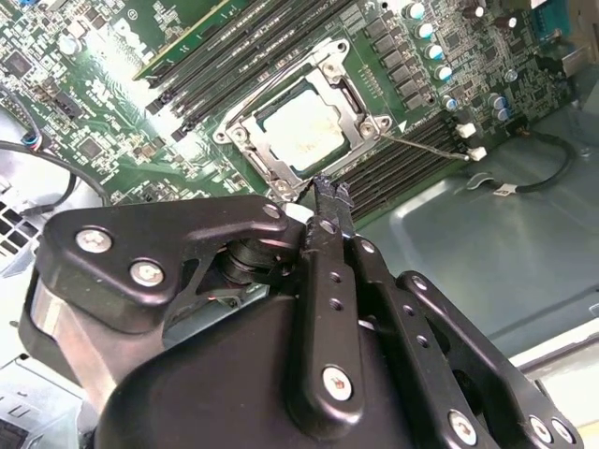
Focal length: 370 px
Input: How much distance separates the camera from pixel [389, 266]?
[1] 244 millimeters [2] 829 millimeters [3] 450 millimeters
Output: 1
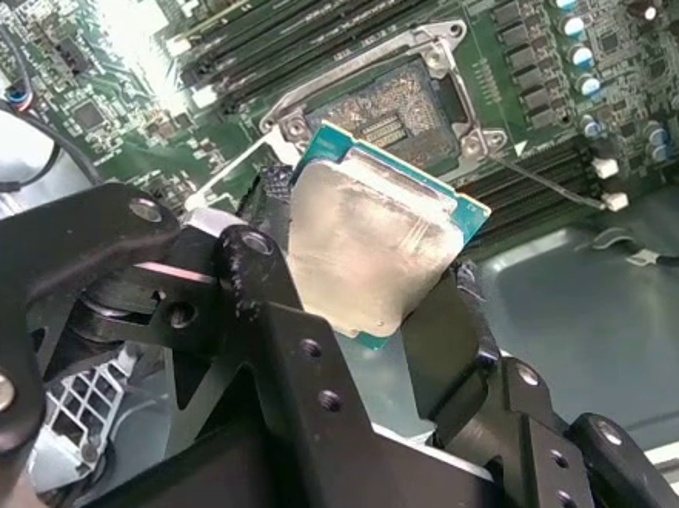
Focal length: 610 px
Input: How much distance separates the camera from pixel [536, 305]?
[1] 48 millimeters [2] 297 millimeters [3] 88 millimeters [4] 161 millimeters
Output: 2
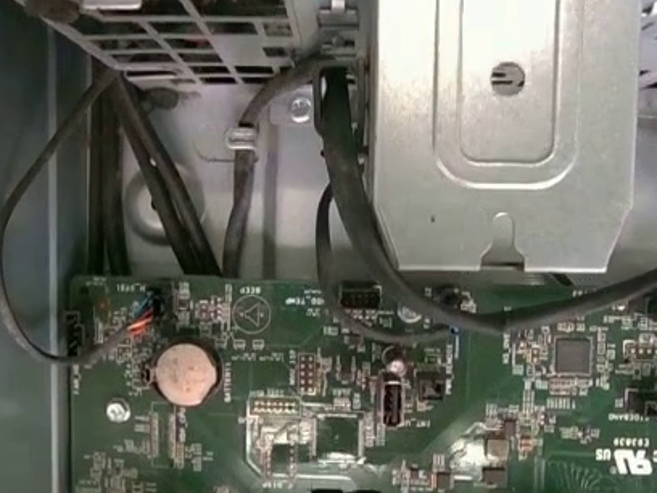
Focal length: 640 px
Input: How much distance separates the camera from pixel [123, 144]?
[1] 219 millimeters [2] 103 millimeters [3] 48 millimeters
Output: 1
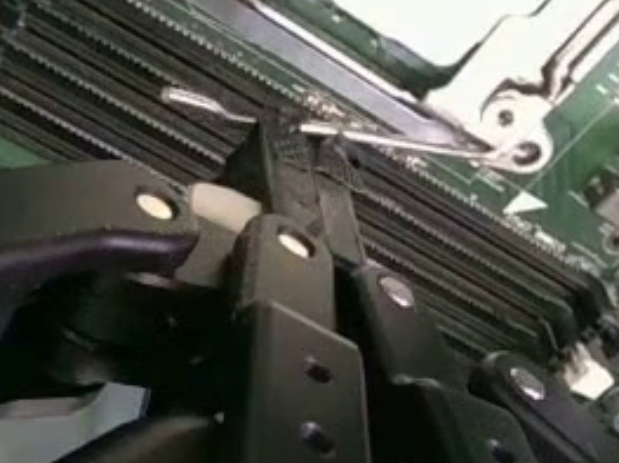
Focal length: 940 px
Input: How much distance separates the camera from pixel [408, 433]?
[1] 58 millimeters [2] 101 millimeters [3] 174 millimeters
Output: 2
